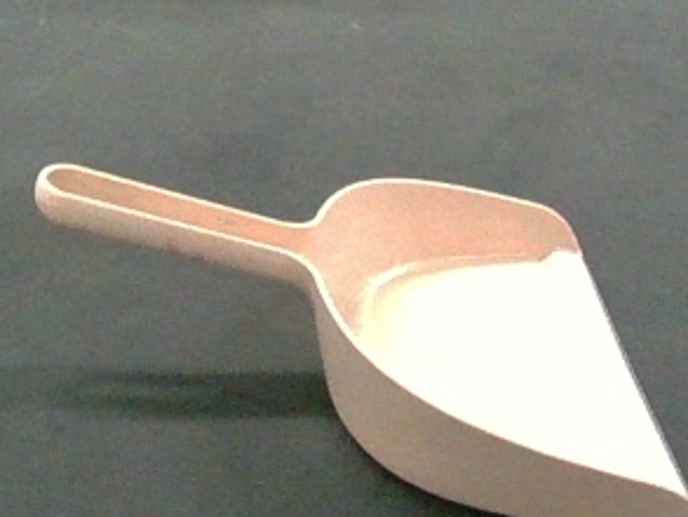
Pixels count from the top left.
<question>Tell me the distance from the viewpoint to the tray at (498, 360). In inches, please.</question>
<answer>The depth is 18.4 inches.</answer>
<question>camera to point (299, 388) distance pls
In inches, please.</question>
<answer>17.6 inches.</answer>
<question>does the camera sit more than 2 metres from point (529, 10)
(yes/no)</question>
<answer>no</answer>
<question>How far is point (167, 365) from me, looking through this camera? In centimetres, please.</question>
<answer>About 46.4 centimetres.</answer>
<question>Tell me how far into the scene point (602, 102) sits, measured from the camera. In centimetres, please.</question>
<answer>Roughly 83.8 centimetres from the viewpoint.</answer>
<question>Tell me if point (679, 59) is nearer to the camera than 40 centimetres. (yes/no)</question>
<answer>no</answer>
